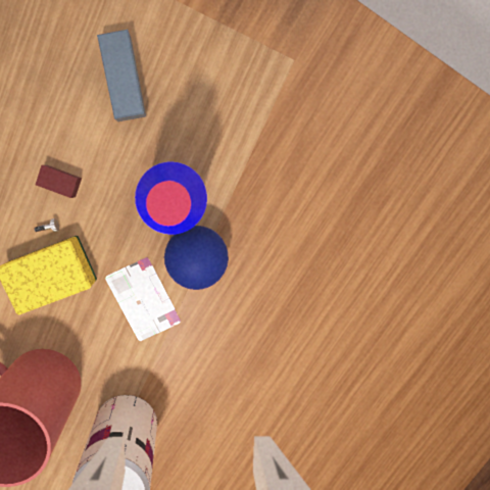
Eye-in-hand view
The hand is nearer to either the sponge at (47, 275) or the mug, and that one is the sponge.
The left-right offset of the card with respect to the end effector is 5.3 centimeters left.
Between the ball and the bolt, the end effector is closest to the ball.
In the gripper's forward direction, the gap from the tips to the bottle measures 16.8 centimeters.
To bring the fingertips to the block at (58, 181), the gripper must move 13.5 centimeters left, 6.2 centimeters up and 31.5 centimeters forward.
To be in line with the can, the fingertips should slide 5.5 centimeters left.
